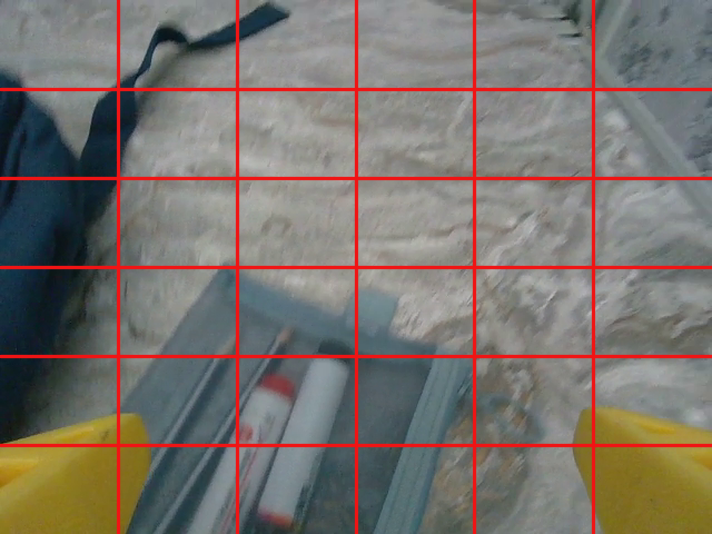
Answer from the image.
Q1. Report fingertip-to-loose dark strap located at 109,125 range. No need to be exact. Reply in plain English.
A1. That's about 25 cm.

